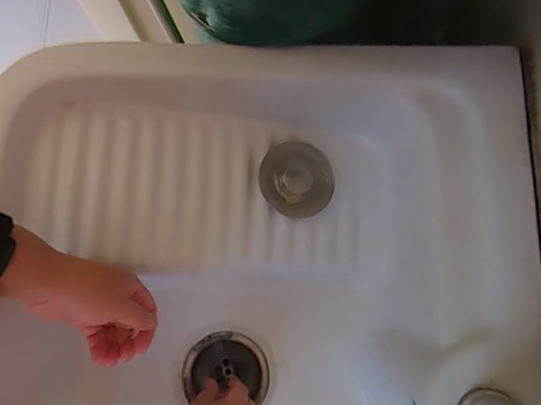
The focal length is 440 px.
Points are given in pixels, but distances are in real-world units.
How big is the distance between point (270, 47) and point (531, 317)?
326 mm

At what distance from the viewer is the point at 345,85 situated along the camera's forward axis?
1.391 feet

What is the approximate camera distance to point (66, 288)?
351mm

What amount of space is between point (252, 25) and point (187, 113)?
0.400ft

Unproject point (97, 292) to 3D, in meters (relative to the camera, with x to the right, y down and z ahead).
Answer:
(-0.144, 0.075, 0.368)

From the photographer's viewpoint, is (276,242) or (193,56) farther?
(276,242)

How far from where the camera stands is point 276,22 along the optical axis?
37.7cm

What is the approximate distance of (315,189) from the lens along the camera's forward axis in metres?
0.471

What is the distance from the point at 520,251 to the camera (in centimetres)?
38.4

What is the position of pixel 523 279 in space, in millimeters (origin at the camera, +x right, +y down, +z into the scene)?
(216, 66, 376)

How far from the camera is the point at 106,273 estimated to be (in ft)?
1.231

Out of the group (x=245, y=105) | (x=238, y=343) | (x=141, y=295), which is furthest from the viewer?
(x=238, y=343)

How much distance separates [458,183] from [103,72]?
1.154 feet

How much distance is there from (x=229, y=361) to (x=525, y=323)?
348 mm

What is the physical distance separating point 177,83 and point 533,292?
36.9 cm

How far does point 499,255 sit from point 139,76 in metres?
0.368

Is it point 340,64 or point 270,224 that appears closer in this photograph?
point 340,64

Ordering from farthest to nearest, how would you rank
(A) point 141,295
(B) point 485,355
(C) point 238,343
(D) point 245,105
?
1. (C) point 238,343
2. (D) point 245,105
3. (A) point 141,295
4. (B) point 485,355

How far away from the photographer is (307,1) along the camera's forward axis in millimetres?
353

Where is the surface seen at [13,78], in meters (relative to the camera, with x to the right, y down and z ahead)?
(-0.234, -0.112, 0.401)

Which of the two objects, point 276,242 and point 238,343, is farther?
point 238,343

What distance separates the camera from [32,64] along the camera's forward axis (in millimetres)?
402

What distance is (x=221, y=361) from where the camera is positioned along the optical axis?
565 mm
